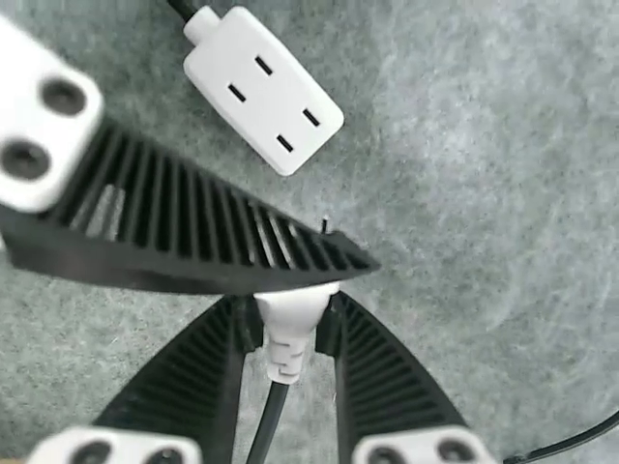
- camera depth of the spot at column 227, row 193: 7.5 centimeters.
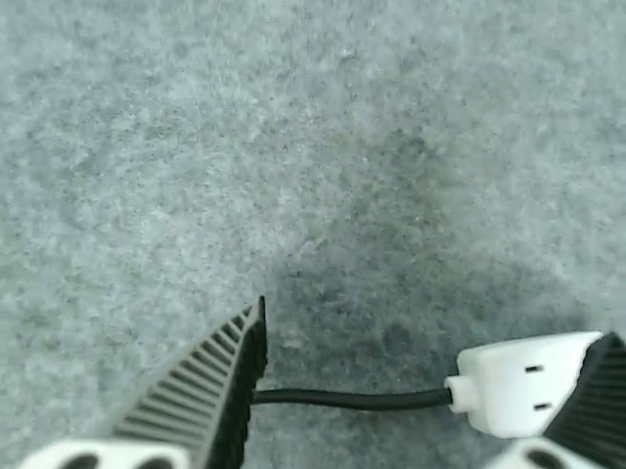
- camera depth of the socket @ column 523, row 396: 14.5 centimeters.
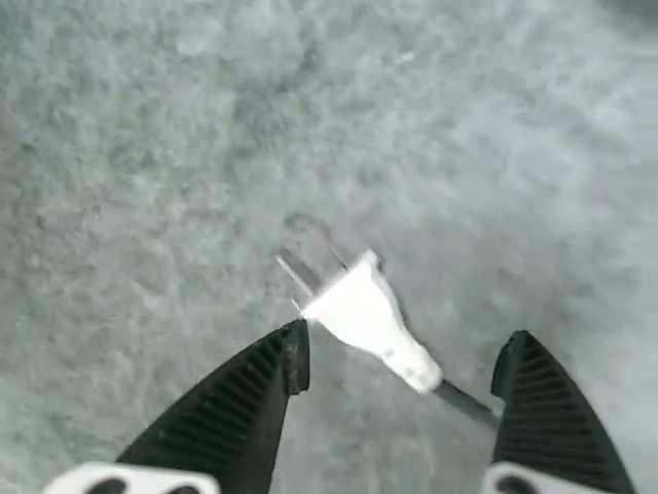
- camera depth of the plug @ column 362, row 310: 13.4 centimeters.
